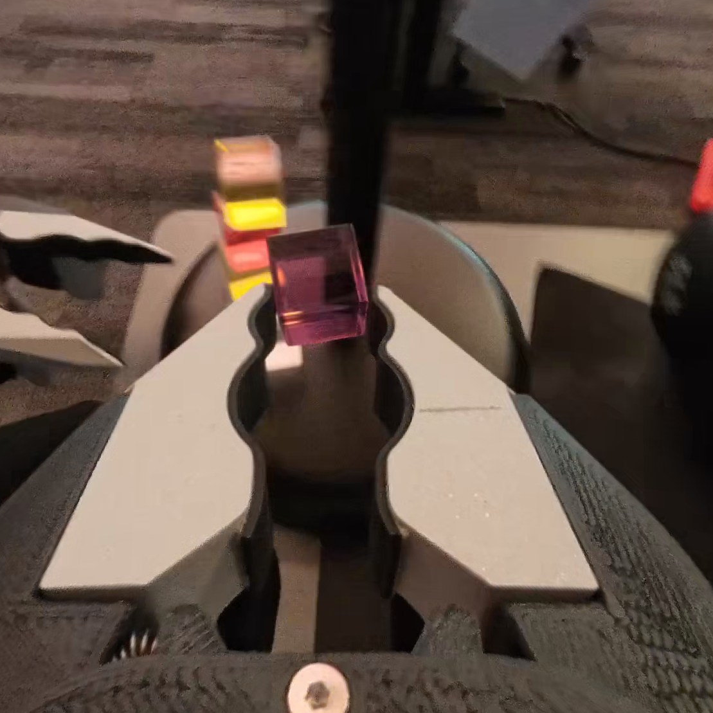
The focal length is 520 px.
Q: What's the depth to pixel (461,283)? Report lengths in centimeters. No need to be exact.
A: 36 cm
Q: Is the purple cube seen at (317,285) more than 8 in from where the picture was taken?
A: no
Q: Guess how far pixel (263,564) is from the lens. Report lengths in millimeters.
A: 78 mm
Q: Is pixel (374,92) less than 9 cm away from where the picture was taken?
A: no
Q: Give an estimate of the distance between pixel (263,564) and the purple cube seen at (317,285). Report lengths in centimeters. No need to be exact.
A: 7 cm
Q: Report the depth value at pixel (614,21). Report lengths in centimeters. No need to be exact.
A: 192 cm
